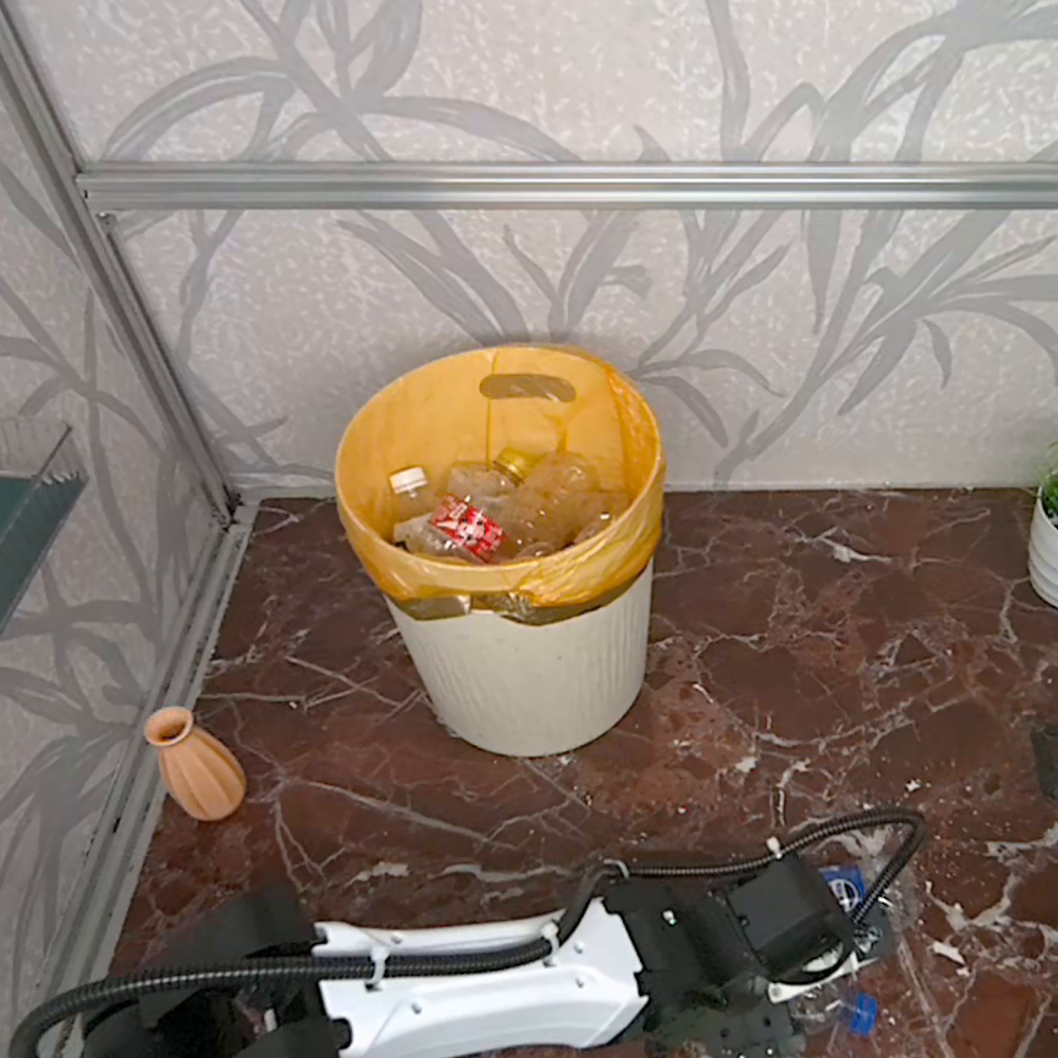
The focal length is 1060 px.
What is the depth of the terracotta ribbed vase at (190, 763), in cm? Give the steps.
True span ≈ 11.8 cm
Opposite edges: (143, 717), (236, 809)
Span in pixels = √((236 − 143)² + (809 − 717)²) = 131 px
Distance from the camera = focal length × true span / span in pixels = 1060 × 11.8 / 131 = 95.5 cm
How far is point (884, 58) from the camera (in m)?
0.901
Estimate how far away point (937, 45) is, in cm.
89.4
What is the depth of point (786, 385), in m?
1.166
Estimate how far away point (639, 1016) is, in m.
0.565
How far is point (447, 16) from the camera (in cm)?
87.2
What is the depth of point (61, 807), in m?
0.977
